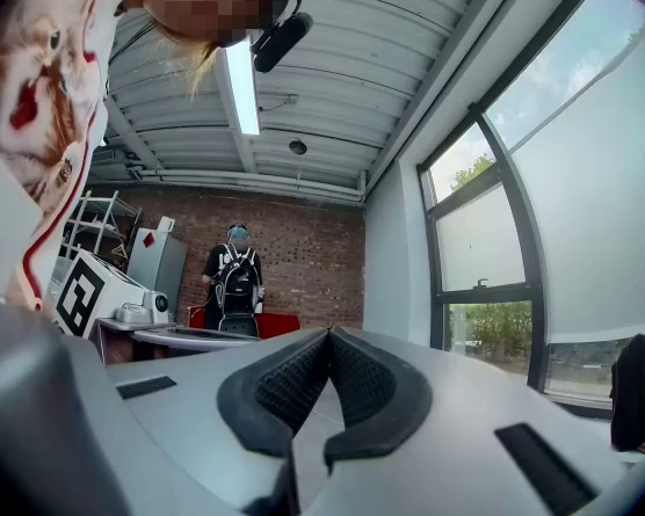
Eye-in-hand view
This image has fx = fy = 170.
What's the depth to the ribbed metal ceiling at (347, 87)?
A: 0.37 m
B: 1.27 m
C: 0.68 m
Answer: B
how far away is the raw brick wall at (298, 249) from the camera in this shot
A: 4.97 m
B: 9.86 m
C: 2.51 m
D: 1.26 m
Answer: C
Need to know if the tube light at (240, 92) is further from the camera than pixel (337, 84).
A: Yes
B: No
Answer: B
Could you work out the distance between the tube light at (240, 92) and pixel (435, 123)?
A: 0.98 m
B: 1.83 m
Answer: B
